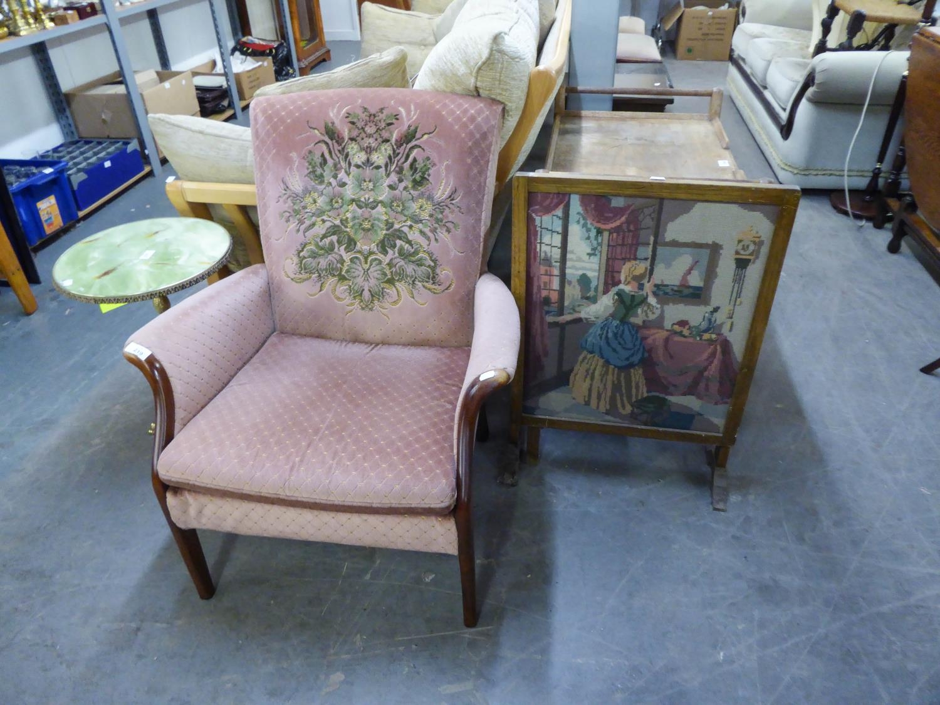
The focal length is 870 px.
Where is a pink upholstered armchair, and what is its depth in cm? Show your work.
Pixel: (342, 338)
Opposite edges: (207, 597), (417, 93)
Size in the image = sqrt((417 - 207)**2 + (597 - 93)**2) = 546 px
Real size ~ 109.0 cm
Distance from the camera = focal length * real size / size in the image = 870 * 109.0 / 546 = 173.7 cm
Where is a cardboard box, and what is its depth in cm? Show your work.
Pixel: (116, 104)
Opposite edges: (71, 114), (195, 88)
Size in the image = sqrt((195 - 71)**2 + (114 - 88)**2) = 127 px
Real size ~ 48.4 cm
Distance from the camera = focal length * real size / size in the image = 870 * 48.4 / 127 = 331.6 cm
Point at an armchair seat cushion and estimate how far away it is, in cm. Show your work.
Pixel: (329, 428)
Opposite edges: (165, 449), (453, 417)
Size in the image = sqrt((453 - 165)**2 + (449 - 417)**2) = 290 px
Real size ~ 53.8 cm
Distance from the camera = focal length * real size / size in the image = 870 * 53.8 / 290 = 161.4 cm
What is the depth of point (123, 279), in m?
1.84
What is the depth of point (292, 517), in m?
1.60
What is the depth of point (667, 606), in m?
1.71
